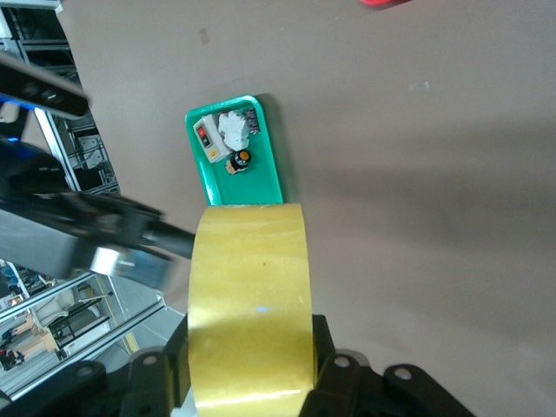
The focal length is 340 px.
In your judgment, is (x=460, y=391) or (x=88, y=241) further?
(x=460, y=391)

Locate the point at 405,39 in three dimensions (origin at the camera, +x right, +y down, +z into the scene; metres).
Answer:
(0.182, -0.249, 0.486)

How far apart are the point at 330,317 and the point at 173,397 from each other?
73.2 centimetres

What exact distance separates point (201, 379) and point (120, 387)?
0.102ft

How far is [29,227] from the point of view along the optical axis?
0.193 metres

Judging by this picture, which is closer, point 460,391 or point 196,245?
point 196,245

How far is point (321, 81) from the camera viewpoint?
596 millimetres

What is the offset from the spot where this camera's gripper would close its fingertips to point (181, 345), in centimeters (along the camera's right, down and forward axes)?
(-2.7, -0.8, -3.5)

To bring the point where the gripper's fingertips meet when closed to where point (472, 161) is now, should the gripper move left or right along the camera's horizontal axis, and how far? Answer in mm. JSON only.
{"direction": "right", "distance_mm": 292}

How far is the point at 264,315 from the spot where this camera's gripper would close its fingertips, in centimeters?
3.8

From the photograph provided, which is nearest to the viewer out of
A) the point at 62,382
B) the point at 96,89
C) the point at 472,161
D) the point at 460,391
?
the point at 62,382

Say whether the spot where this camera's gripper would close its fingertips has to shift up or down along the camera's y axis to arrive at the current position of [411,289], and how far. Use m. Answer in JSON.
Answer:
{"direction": "down", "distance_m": 0.092}

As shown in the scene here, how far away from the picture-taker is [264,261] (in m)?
0.140

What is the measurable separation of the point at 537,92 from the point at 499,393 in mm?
513

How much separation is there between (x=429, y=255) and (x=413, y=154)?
0.183 meters

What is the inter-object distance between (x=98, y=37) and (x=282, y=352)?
1187mm

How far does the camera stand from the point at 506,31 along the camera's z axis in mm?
412

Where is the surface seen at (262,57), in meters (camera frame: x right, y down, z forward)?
(-0.034, -0.299, 0.658)

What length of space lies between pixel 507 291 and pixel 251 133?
555 millimetres

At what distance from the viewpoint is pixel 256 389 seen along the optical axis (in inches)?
5.04

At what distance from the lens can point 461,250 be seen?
21.49 inches

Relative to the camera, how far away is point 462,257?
55.0 centimetres

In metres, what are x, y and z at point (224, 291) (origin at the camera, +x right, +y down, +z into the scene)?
(-0.022, 0.033, 0.135)

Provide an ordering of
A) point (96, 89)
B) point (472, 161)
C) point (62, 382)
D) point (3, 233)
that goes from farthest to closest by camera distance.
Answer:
point (96, 89) > point (472, 161) > point (3, 233) > point (62, 382)

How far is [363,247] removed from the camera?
2.196 ft

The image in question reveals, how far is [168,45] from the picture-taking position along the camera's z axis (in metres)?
0.820
